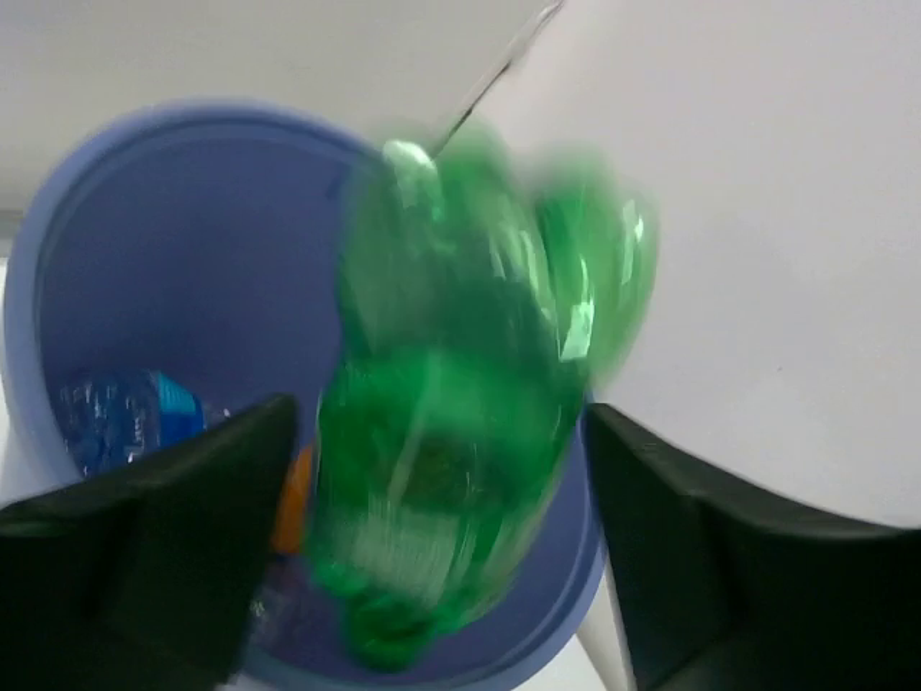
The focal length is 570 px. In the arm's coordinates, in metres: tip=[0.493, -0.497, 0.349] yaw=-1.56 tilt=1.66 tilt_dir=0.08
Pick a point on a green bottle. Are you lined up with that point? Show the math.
Green bottle: pixel (461, 418)
Going straight down, the gripper lands at: (437, 414)
Error right in the picture ≈ -0.005 m, after correcting for the viewing angle (in raw pixels, the point is right of the landing spot)
Error up in the picture ≈ -0.015 m
Picture right, in the arm's axes = (cos(yaw), sin(yaw)) = (cos(-1.56), sin(-1.56)) = (0.011, -1.000)
Picture up, in the arm's axes = (-sin(yaw), cos(yaw)) = (1.000, 0.011)
Move = error right · picture right + error up · picture up = -0.005 · (0.011, -1.000) + (-0.015) · (1.000, 0.011) = (-0.015, 0.005) m
Goal = tip + move = (0.493, -0.497) + (-0.015, 0.005) = (0.478, -0.492) m
Distance to move = √((-0.015)² + 0.005²) = 0.016 m
Lined up (within 0.02 m)? 0.016 < 0.02, so yes
